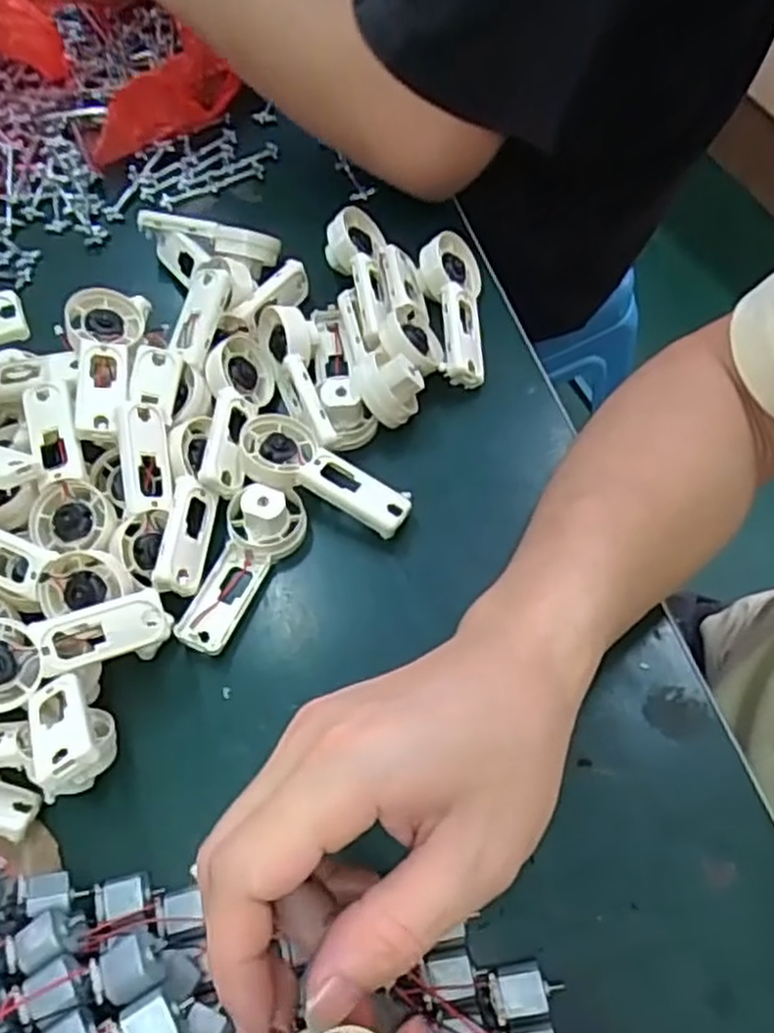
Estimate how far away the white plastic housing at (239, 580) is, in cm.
38.0
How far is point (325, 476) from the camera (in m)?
0.386
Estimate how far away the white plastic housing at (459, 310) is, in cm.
43.3
